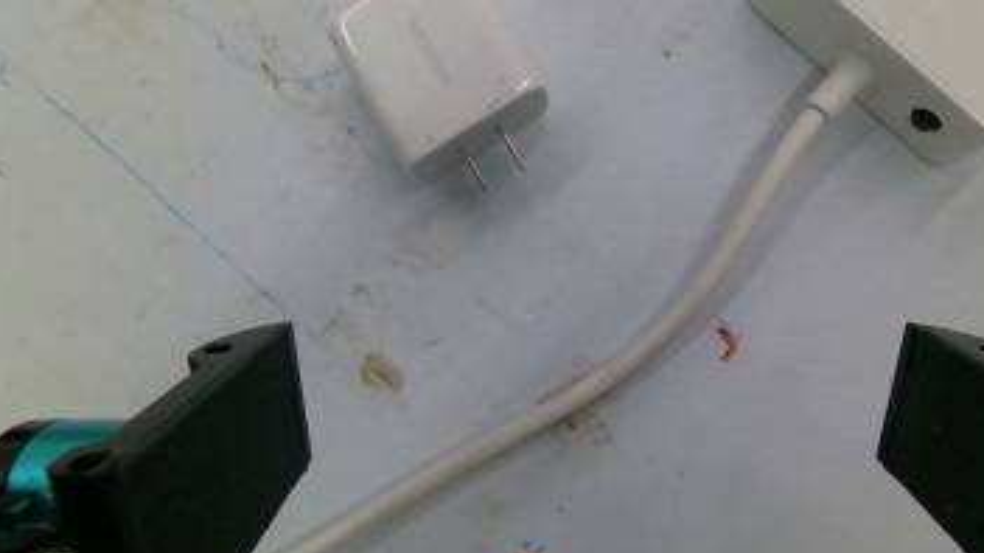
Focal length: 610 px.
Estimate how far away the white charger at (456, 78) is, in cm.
17.0
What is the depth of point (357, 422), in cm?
20.3
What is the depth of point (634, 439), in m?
0.197
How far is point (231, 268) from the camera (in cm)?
20.4
